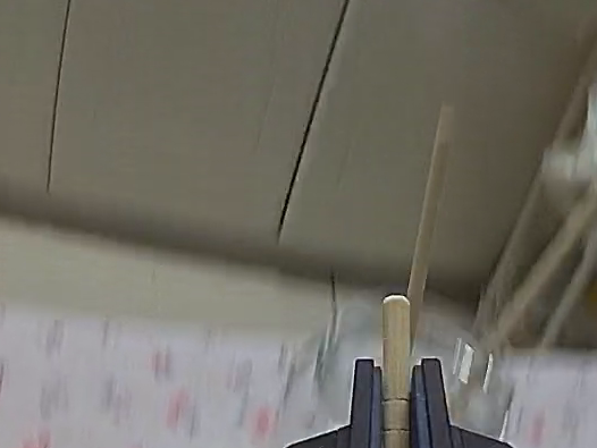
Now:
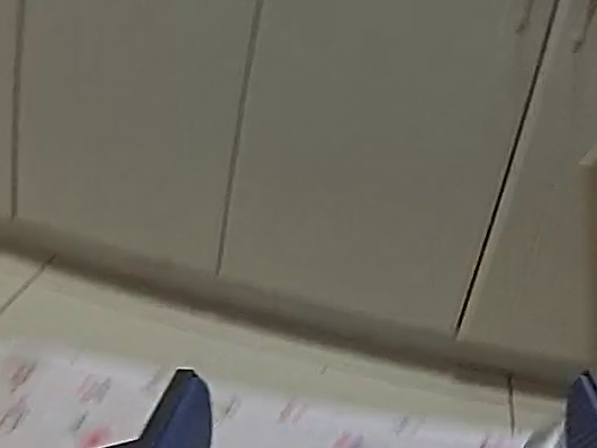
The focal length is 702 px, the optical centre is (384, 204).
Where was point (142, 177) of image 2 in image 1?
out of view
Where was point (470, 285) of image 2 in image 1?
[289, 190]
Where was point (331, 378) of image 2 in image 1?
[161, 285]
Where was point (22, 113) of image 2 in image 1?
out of view
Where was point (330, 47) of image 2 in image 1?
out of view
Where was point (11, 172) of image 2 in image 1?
out of view
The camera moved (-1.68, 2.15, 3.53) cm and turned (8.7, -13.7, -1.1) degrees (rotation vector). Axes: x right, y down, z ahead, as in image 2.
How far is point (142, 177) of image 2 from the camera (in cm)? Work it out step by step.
Same point in image 1: out of view, so can't triangulate
Depth by eye ≈ 100.1 cm
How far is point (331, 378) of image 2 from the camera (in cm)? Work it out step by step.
Same point in image 1: (161, 285)
Lens distortion: too large to triangulate
Depth by eye ≈ 102.1 cm
